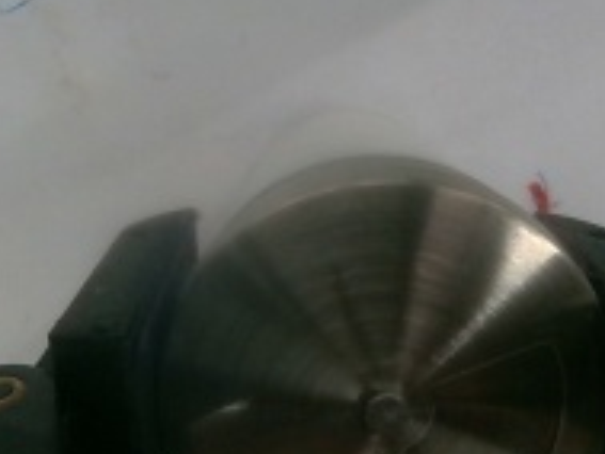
Distance from camera to the spot at pixel column 372, row 33 minus distance to the spot at pixel column 491, row 279: what is it in inches?
=> approximately 3.9 inches
How far are the spot at pixel column 484, row 241 and the spot at pixel column 478, row 439 from each other in inches?
=> approximately 0.9 inches
Estimate the depth separation of the spot at pixel column 212, row 116 relative to the spot at pixel column 484, row 241. [inches]
=> approximately 4.2 inches
Can you measure the spot at pixel column 104, row 442 to the spot at pixel column 241, row 321 in inches?
=> approximately 0.8 inches
Distance of the spot at pixel column 478, row 439 from the lens in inches?
=> approximately 3.2 inches
